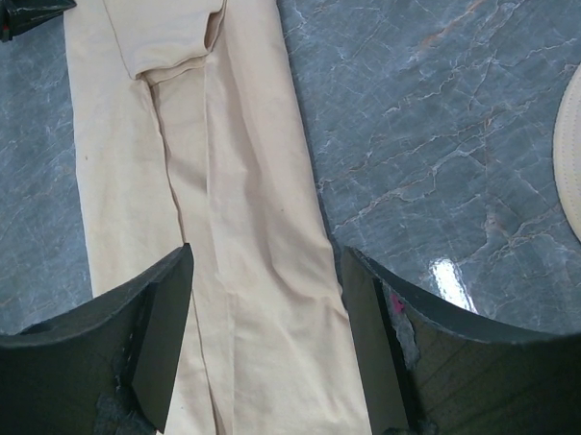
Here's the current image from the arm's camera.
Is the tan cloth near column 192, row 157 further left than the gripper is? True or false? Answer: True.
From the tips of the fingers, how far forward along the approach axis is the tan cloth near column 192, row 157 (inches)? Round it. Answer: 8
